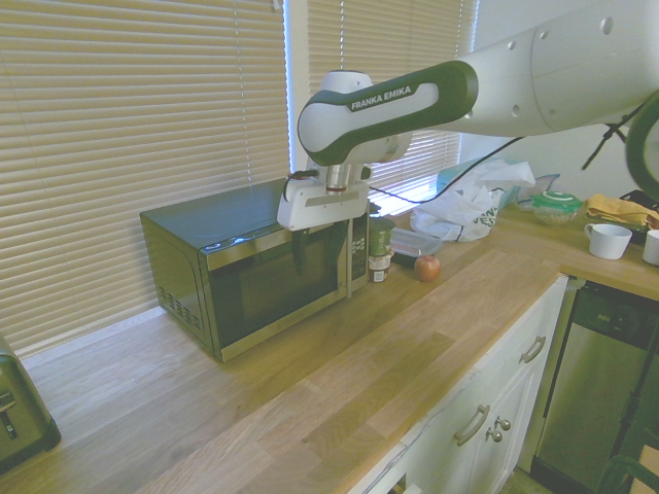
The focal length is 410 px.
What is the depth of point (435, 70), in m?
0.435
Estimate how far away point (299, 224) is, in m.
0.684
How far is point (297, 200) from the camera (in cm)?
65.9
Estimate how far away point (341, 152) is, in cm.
53.6
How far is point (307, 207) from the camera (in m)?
0.683
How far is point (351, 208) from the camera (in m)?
0.772
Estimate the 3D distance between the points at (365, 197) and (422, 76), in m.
0.355
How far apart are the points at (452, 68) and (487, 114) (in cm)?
6.0
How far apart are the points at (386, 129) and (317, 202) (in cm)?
24.4
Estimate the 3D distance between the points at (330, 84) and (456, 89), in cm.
26.4
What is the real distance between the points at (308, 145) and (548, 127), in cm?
28.6
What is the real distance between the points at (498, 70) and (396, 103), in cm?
10.8
